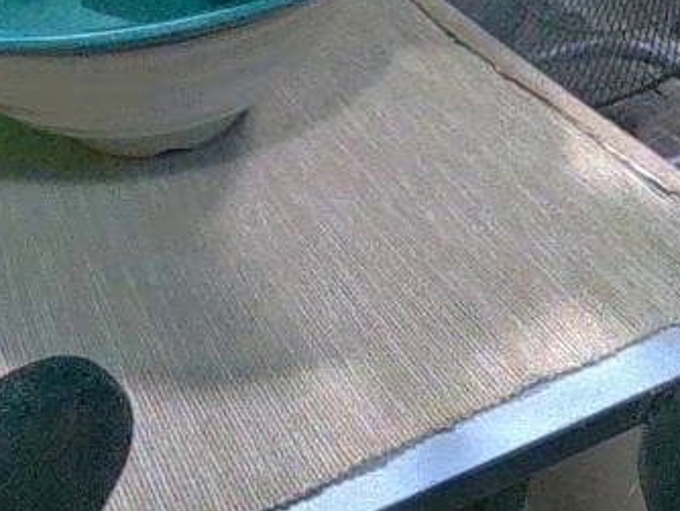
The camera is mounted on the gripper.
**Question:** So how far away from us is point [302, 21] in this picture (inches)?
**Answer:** 8.5 inches

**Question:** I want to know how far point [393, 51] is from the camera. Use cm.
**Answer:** 32.1 centimetres

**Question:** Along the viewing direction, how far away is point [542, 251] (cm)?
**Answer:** 23.9 centimetres

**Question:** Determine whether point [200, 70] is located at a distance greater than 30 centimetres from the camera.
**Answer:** no

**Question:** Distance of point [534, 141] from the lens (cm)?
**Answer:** 27.8 centimetres

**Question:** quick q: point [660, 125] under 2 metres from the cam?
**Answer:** yes

